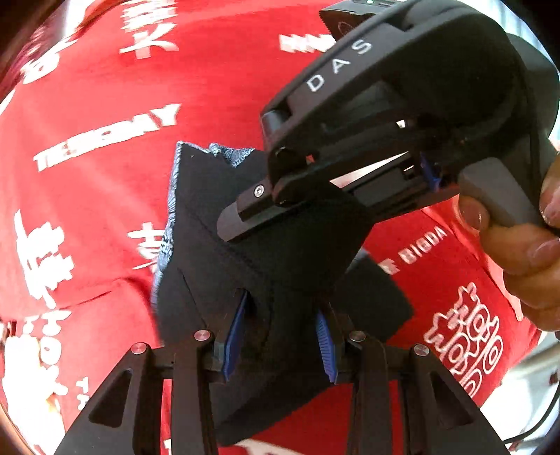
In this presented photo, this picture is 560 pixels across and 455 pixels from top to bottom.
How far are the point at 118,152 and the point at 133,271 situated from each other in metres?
0.23

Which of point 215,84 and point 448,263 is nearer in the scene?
point 215,84

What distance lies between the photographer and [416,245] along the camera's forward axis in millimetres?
349

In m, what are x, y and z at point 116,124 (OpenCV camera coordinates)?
(-0.257, -0.178, 0.227)

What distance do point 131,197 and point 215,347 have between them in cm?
32.4

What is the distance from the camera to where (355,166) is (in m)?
0.06

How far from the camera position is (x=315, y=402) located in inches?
8.01

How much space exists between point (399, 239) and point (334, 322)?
0.34 metres

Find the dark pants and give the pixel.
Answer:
(224, 252)

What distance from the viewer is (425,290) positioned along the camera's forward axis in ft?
0.94

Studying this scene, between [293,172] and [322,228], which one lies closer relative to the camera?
[293,172]

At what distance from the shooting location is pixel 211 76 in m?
0.25

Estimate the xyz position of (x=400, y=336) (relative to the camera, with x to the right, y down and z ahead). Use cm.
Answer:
(16.6, 13.5, 24.5)

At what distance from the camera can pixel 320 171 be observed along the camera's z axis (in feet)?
0.20

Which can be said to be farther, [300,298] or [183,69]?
[183,69]

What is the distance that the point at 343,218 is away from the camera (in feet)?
0.31

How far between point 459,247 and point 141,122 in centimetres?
61.3

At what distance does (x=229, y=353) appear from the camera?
7.0cm
